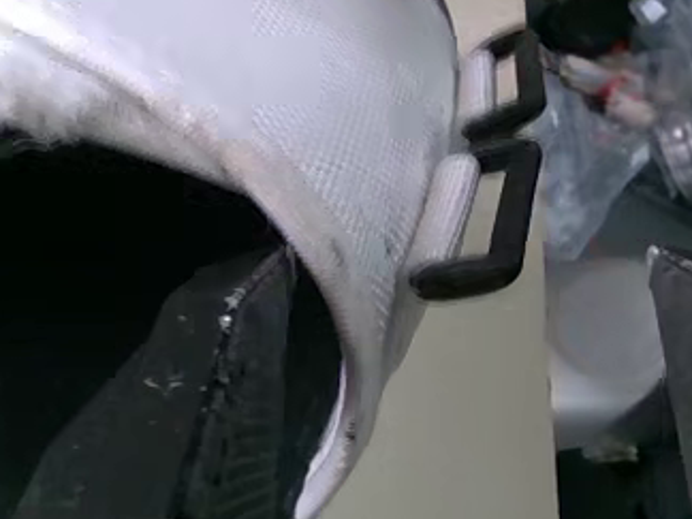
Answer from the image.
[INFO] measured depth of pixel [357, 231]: 9.8 centimetres.
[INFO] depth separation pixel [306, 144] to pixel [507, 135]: 3.5 centimetres.
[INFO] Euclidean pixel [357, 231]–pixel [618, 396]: 30.2 centimetres.
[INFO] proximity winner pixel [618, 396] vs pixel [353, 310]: Pixel [353, 310].
